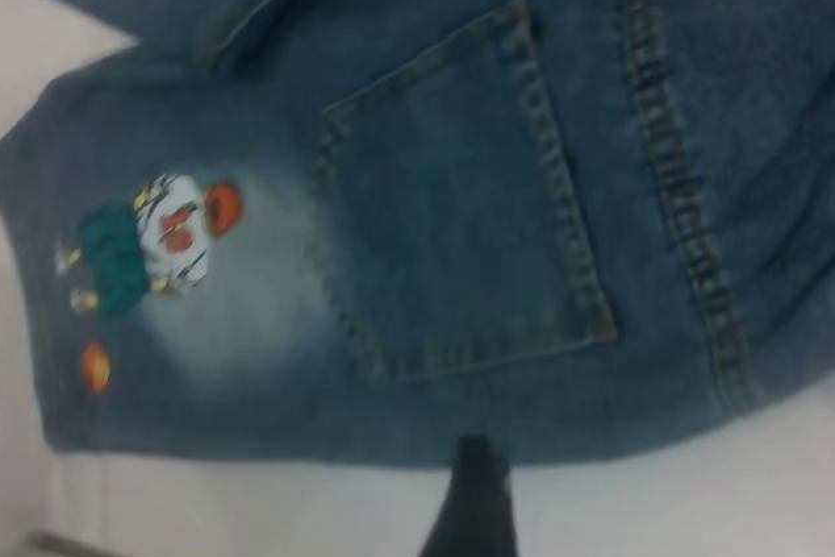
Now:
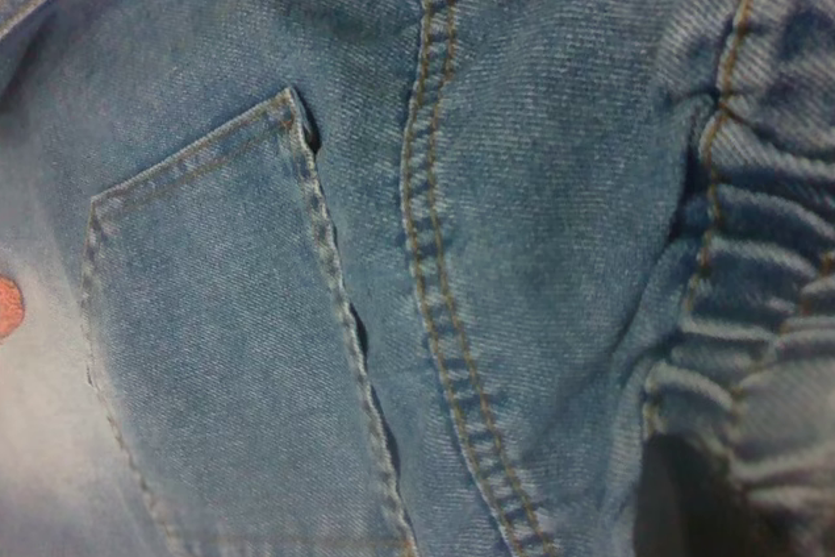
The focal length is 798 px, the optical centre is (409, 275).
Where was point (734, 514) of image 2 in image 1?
on the gripper
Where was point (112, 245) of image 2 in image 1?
[345, 140]
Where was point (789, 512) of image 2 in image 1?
on the gripper
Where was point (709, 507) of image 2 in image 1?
on the gripper
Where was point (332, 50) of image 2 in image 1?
out of view
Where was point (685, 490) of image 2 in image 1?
on the gripper
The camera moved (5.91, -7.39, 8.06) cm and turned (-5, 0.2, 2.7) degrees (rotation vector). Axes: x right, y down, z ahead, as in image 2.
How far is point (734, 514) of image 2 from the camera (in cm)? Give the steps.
Match in image 1: it moves with the camera, so can't triangulate
Estimated depth ≈ 9.8 cm
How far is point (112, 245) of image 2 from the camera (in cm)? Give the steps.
Match in image 1: (345, 140)
Lens distortion: small
Corrected for the turn = (345, 140) rotated by (5, -0.2, -2.7) degrees = (333, 70)
Disparity in x = 333 − 112 = 221 px
Pixels from centre = 333 − 409 = -76 px
Depth = (focal length × move right − pixels from centre × move ahead) ÷ disparity = (798 × 5.91 − (-76) × 8.06) ÷ 221 = (4716.18 − (-612.56)) ÷ 221 = 5328.74 ÷ 221 = 24.1 cm
